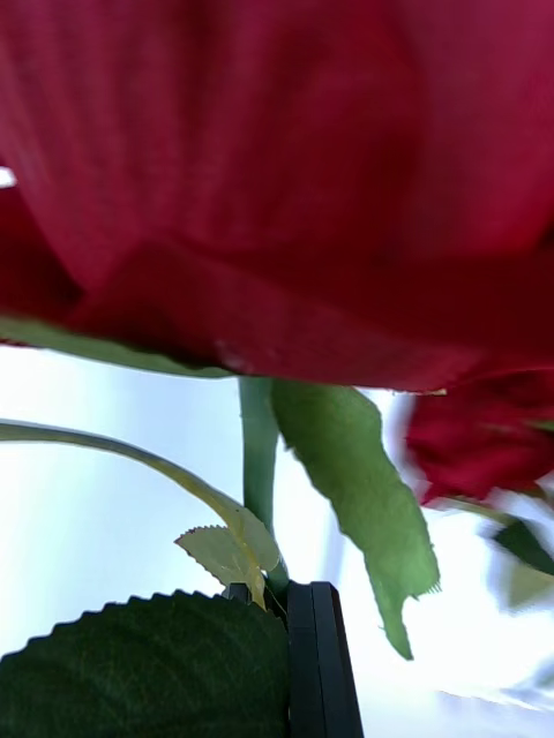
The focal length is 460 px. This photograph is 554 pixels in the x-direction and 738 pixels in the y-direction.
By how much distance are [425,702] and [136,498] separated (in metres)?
0.252

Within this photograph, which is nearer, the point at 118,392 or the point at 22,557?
the point at 118,392

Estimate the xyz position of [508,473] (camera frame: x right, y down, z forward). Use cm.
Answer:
(11.3, 4.9, 21.5)

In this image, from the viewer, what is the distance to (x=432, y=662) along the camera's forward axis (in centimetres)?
33.1

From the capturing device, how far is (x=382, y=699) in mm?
318

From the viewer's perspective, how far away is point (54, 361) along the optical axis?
0.998ft

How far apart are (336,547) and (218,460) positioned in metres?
0.103

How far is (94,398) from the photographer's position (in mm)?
309

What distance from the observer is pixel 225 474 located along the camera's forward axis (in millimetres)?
314

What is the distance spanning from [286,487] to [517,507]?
140 mm

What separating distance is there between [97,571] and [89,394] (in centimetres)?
14.8

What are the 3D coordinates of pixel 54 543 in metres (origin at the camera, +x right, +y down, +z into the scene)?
(-0.168, 0.135, 0.350)

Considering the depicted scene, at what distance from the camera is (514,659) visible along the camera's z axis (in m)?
0.323

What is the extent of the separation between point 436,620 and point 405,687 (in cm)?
5.6

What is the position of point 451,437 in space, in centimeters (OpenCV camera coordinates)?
(8.8, 3.3, 22.1)

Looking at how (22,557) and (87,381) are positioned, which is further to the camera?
(22,557)

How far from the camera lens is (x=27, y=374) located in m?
0.309

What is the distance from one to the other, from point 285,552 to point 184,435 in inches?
4.46

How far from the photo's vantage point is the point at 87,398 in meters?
0.309

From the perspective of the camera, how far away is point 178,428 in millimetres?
308
